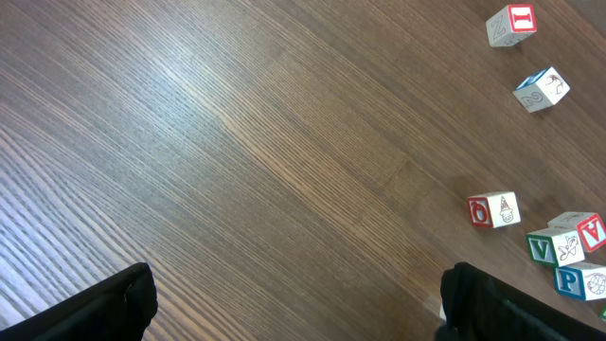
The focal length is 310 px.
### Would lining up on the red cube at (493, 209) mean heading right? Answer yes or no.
Yes

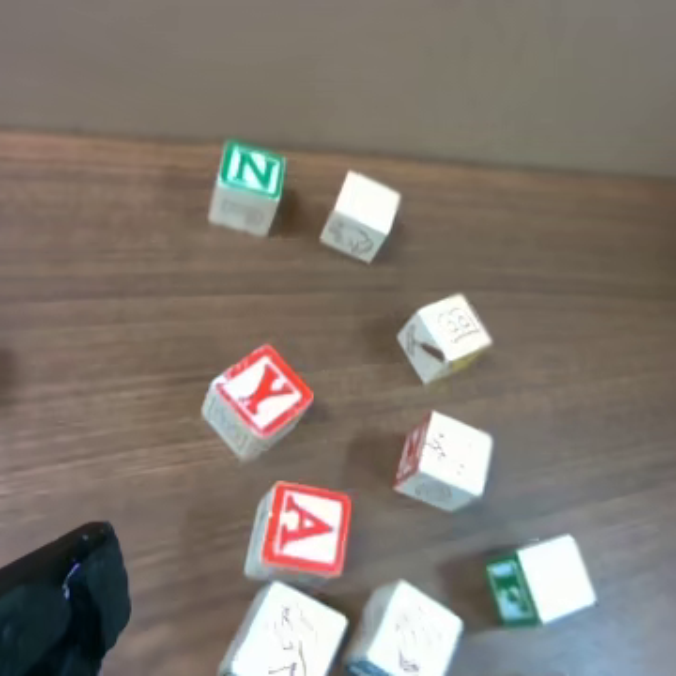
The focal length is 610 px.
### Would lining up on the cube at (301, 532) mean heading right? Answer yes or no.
No

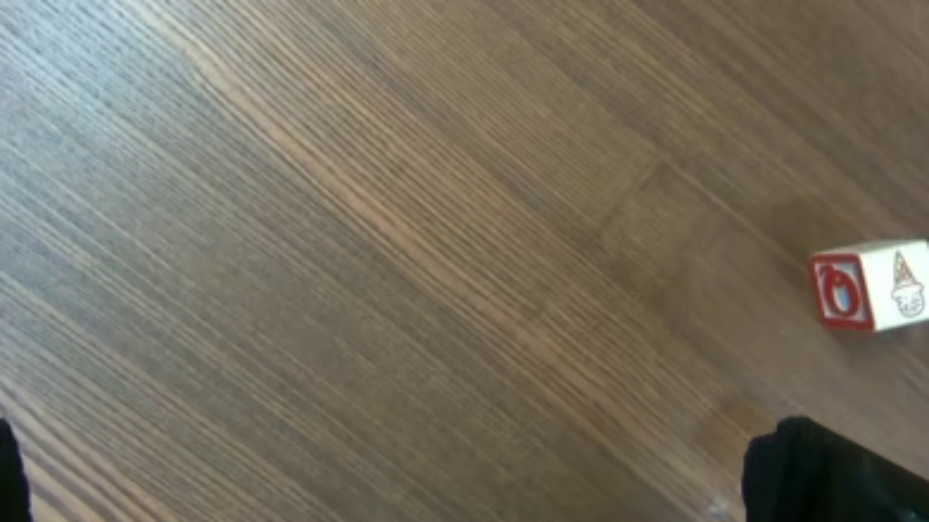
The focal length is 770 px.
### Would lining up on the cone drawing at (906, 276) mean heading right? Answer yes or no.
Yes

